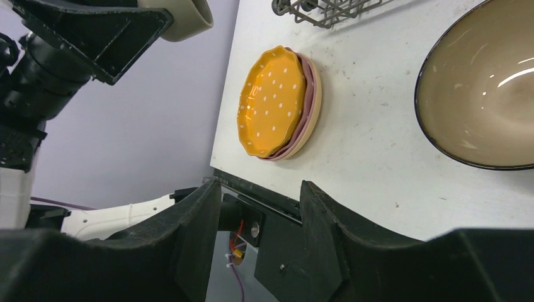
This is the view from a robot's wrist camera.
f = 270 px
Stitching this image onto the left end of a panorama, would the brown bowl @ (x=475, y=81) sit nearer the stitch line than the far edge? Yes
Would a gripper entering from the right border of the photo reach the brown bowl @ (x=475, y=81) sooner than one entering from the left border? Yes
